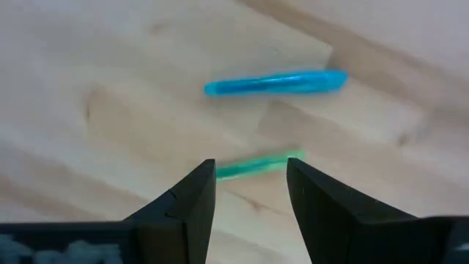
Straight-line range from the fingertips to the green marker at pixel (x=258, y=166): 6.9 cm.
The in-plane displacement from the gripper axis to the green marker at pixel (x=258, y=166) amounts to 0.8 cm to the right and 3.2 cm down.
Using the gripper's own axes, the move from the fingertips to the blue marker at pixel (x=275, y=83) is 1.6 cm to the right, 3.1 cm up and 5.5 cm forward.
